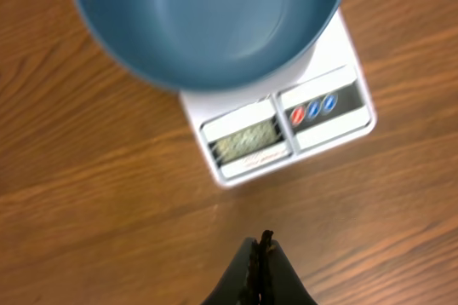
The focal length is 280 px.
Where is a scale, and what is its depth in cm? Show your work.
Pixel: (266, 123)
Edge pixels: (195, 135), (360, 69)
Span in pixels = √((360 − 195)² + (135 − 69)²) = 178 px
Actual span ≈ 15.3 cm
Distance = focal length × actual span ÷ span in pixels = 280 × 15.3 ÷ 178 = 24.1 cm
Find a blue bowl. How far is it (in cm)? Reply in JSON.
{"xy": [197, 45], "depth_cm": 22.8}
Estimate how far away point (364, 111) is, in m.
0.238
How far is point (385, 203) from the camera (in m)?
0.259
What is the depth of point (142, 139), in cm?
27.1
